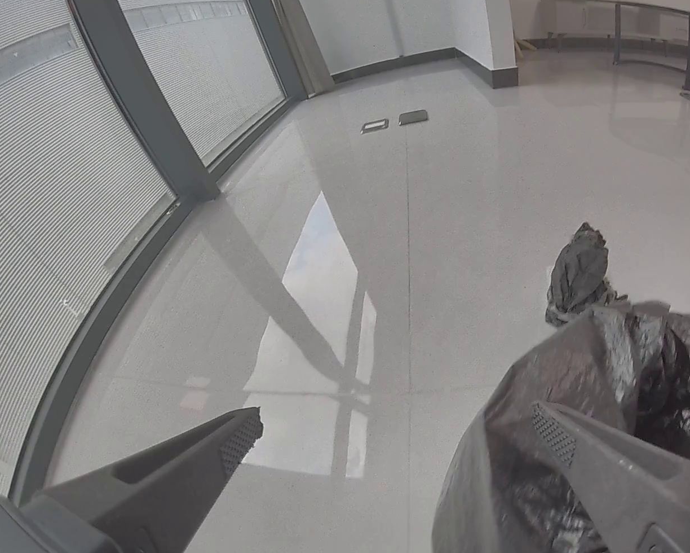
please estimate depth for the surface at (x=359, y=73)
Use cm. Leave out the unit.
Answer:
221
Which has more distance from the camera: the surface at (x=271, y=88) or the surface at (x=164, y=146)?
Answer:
surface at (x=271, y=88)
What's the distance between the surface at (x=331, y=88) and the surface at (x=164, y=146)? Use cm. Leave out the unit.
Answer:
165
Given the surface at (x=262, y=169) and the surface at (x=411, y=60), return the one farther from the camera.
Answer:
surface at (x=411, y=60)
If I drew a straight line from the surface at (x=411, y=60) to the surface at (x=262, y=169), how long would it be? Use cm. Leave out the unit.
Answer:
183
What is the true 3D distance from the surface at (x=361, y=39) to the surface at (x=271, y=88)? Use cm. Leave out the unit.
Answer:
87
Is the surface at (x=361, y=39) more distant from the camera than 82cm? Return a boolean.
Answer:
True
